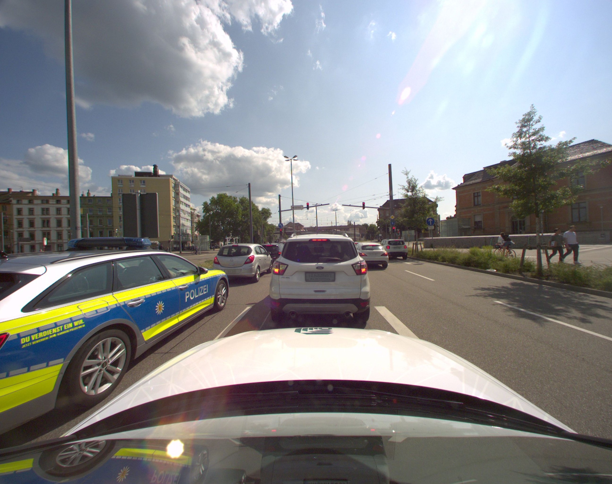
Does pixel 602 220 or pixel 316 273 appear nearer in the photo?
pixel 316 273

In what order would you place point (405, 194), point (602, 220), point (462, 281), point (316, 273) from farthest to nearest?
1. point (602, 220)
2. point (405, 194)
3. point (462, 281)
4. point (316, 273)

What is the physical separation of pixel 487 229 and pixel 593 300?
4308 cm

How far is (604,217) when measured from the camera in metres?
28.7

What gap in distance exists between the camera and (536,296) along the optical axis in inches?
237

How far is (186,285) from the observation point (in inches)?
150

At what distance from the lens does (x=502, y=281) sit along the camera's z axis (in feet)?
26.5

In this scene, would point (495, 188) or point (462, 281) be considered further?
point (495, 188)

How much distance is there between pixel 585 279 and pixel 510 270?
314 cm

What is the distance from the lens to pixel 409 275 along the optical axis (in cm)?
990

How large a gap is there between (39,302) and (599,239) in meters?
40.3

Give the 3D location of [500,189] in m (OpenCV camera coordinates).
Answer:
(7.70, -2.03, 9.25)

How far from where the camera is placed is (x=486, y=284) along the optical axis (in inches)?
298

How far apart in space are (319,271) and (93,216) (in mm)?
89707

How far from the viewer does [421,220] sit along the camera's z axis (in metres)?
18.5

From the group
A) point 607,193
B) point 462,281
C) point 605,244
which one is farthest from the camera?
point 607,193

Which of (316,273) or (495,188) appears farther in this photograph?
(495,188)

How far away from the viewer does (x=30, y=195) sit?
2661 inches

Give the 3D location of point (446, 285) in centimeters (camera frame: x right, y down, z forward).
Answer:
(458, 148, 770)

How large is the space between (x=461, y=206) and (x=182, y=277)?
52.2m

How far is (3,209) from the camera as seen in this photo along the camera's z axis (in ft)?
205

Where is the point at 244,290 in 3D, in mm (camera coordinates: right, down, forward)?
(-2078, 1562, 7282)

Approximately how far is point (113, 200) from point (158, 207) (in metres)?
80.4
